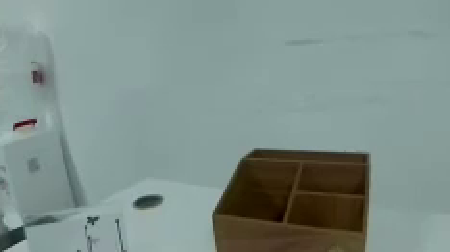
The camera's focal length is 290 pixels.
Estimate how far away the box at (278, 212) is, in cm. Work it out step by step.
Actual span ≈ 19.6 cm
Edge pixels: (216, 209), (366, 218)
Apparent span = √((366 - 216)² + (218 - 209)²) = 150 px
Depth = focal length × actual span / apparent span = 290 × 19.6 / 150 = 37.9 cm
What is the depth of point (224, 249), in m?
0.38
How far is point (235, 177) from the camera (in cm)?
42.5
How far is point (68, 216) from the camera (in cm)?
24.1
